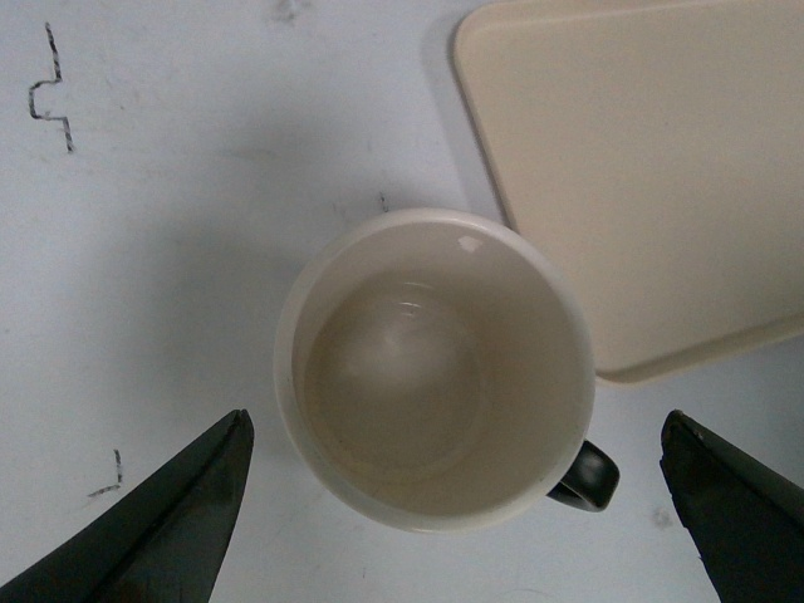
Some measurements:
Operator: Estimate the distance between the camera and the mug. Answer in cm. Answer in a sentence.
Robot: The mug is at a depth of 22.9 cm.
